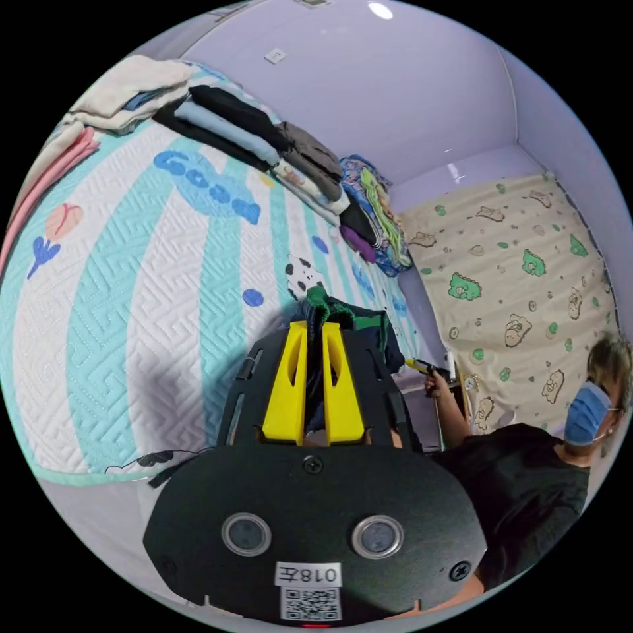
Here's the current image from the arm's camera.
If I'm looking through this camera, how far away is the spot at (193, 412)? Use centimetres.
I'd say 17.6 cm.
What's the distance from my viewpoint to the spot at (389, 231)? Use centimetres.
I'd estimate 120.0 cm.
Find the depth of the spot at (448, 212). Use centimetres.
The camera is 131.6 cm from the spot at (448, 212).
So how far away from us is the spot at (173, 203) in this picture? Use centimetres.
21.5 cm from the camera.
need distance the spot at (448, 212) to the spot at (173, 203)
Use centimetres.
That's roughly 201.5 cm.
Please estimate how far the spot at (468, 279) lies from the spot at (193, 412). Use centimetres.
approx 178.2 cm
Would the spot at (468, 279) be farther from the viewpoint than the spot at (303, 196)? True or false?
true
